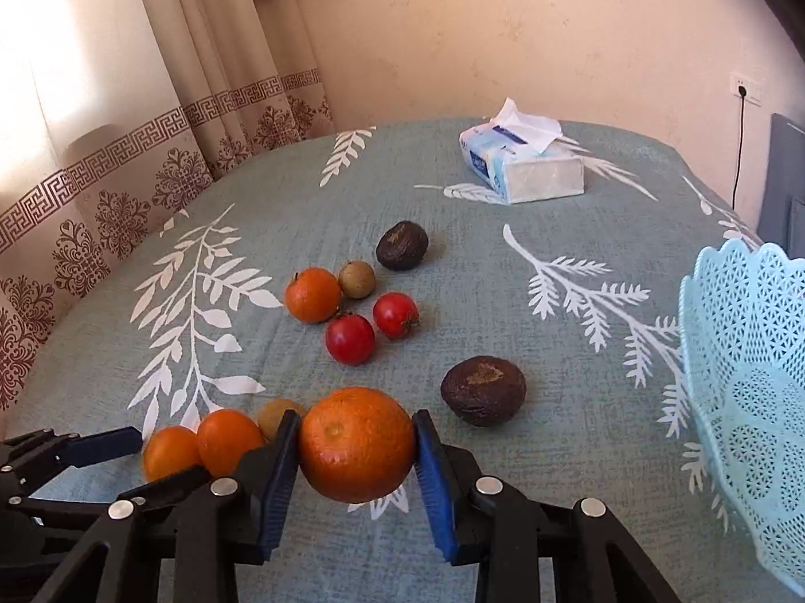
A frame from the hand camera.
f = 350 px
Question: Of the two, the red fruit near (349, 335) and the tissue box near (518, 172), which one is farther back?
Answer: The tissue box.

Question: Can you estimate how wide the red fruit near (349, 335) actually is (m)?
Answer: Approximately 0.028 m.

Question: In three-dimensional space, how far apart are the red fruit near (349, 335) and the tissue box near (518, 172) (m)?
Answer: Approximately 0.220 m.

